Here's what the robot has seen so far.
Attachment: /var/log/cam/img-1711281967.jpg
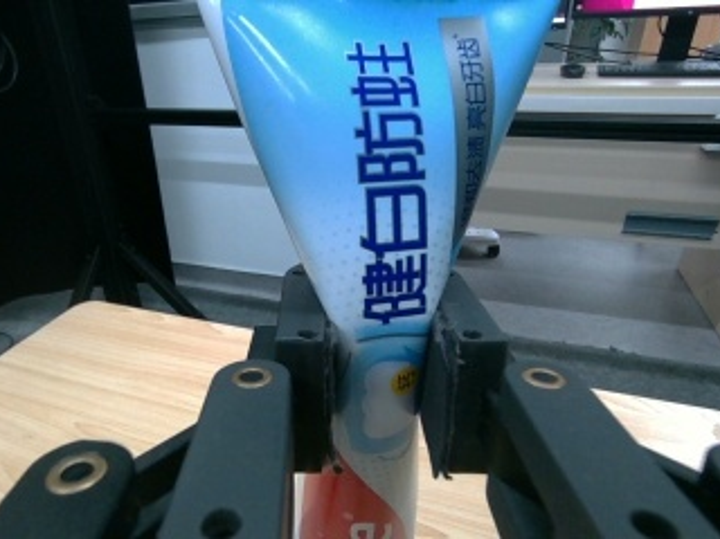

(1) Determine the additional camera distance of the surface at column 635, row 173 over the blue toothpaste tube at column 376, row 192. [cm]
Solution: about 125.6 centimetres
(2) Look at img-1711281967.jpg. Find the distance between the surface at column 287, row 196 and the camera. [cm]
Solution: about 7.7 centimetres
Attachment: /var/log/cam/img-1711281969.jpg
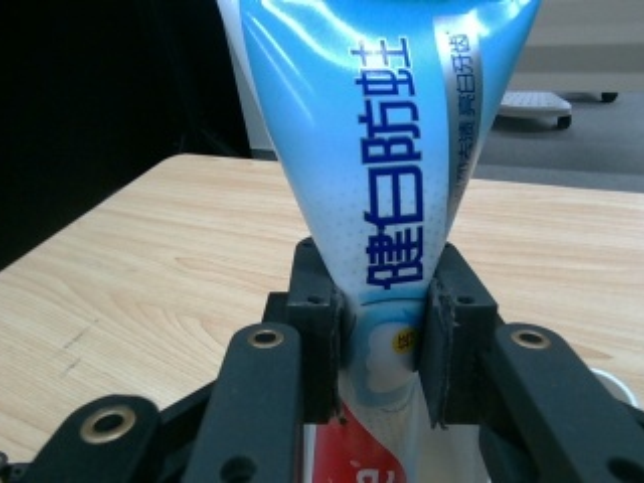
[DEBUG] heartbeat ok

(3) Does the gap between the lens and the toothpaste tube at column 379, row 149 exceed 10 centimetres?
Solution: no
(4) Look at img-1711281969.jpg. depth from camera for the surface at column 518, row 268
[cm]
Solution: about 30.8 centimetres
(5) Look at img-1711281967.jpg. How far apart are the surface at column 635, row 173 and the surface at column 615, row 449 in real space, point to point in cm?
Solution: about 147.3 centimetres
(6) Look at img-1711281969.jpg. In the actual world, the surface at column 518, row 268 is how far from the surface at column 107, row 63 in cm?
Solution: about 140.0 centimetres
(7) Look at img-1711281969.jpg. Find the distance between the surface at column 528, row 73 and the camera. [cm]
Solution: about 129.5 centimetres
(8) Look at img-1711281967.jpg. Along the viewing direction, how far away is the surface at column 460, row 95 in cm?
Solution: about 7.5 centimetres
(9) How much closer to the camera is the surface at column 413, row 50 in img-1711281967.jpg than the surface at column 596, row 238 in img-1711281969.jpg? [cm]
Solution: 24.7 centimetres
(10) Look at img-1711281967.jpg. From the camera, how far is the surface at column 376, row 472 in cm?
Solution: about 9.3 centimetres
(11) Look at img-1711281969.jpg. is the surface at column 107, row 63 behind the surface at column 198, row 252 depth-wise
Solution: yes
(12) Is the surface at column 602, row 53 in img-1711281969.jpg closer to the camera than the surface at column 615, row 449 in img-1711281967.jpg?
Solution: no
